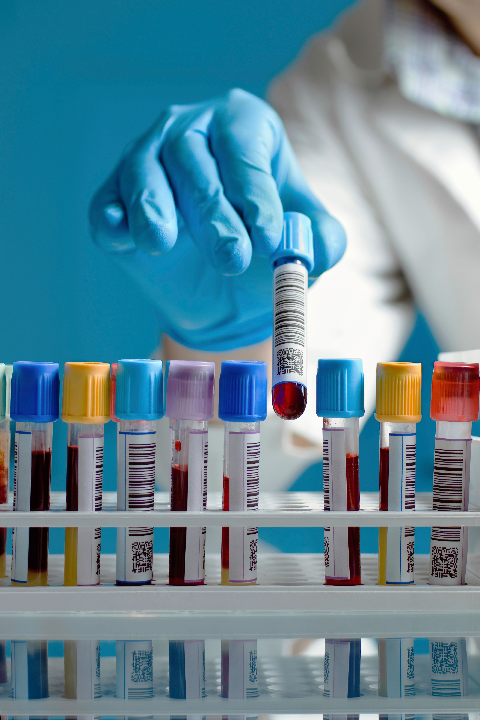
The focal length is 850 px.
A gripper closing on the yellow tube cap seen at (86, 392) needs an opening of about 1.4 centimeters.
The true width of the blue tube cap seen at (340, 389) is 1.5 centimeters.
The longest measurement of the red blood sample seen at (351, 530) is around 4.1 centimeters.
